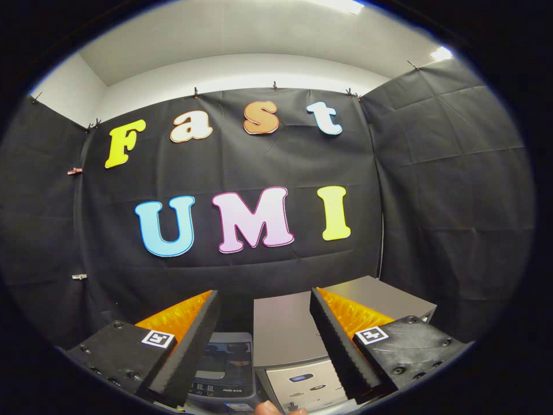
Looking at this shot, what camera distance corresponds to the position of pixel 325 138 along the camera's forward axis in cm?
59.2

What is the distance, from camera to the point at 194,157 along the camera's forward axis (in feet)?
1.671

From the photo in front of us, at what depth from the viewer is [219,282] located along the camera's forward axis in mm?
493

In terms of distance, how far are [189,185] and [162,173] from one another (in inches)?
3.99

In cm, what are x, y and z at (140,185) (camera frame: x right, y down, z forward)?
(-41.4, -8.2, 46.6)

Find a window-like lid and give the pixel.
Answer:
[226, 363]

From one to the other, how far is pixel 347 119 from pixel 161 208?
731 millimetres

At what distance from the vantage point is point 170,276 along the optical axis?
46.2 cm

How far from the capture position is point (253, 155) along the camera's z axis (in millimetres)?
543

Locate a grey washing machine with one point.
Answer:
[287,331]

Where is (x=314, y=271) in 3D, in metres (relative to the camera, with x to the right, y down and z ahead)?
(0.121, 0.230, 0.554)

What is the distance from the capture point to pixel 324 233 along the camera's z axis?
1.858ft

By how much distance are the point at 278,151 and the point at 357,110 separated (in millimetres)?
419

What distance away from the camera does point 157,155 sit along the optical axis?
19.19 inches

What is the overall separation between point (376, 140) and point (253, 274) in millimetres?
709

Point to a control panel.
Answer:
(303, 387)

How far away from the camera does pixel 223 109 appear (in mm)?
541
